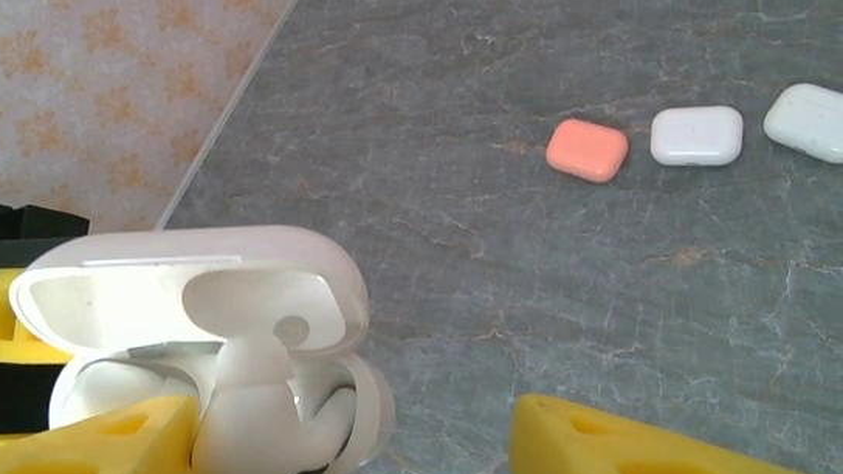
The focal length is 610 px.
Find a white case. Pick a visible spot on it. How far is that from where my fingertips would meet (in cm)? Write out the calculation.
Where the fingertips would meet: pixel (355, 420), depth ≈ 9.3 cm
White case: pixel (704, 137), depth ≈ 43.4 cm
Ahead = object depth - fingertip depth = 43.4 - 9.3 = 34.1 cm
Right of the fingertips ≈ 25.3 cm
Down from the fingertips ≈ -7.6 cm
Total distance = √(ahead² + right² + down²) = √(34.1² + 25.3² + (-7.6)²) = 43.1 cm
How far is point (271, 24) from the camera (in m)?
0.873
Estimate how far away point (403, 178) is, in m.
0.591
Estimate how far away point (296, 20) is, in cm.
77.1
